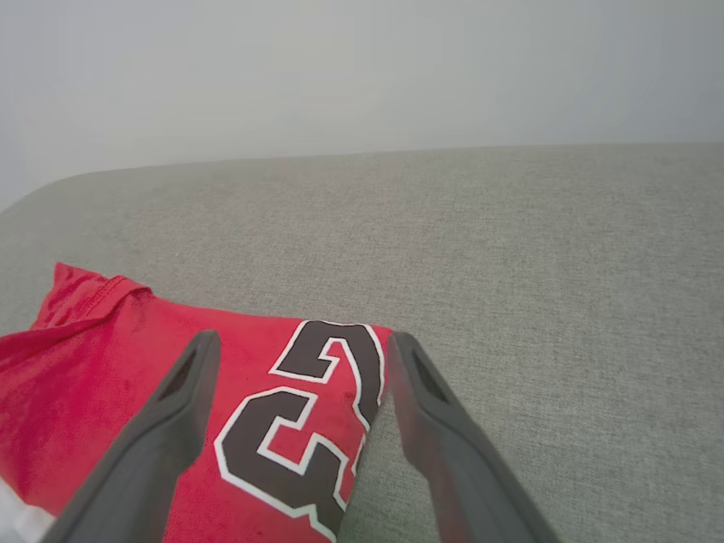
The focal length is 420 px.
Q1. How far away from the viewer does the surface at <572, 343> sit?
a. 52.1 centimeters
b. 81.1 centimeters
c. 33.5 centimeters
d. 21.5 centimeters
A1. d. 21.5 centimeters

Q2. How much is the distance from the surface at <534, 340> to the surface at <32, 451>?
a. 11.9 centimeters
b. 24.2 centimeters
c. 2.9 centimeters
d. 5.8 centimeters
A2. b. 24.2 centimeters

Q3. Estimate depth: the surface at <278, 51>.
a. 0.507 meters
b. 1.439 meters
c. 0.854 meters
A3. a. 0.507 meters

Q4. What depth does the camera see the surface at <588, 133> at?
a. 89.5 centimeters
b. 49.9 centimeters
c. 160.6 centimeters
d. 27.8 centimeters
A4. b. 49.9 centimeters

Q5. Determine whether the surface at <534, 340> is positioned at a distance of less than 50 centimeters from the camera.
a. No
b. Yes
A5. b. Yes

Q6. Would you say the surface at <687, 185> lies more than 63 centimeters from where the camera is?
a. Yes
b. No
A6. b. No

